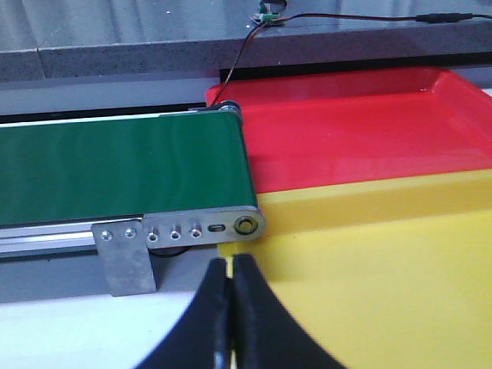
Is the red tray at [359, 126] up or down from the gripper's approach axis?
down

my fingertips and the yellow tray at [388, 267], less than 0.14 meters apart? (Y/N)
N

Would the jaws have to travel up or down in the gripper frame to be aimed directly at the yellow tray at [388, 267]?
down

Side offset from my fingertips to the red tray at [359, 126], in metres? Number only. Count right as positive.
+0.154

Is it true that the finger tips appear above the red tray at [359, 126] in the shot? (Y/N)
N

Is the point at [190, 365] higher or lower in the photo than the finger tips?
lower

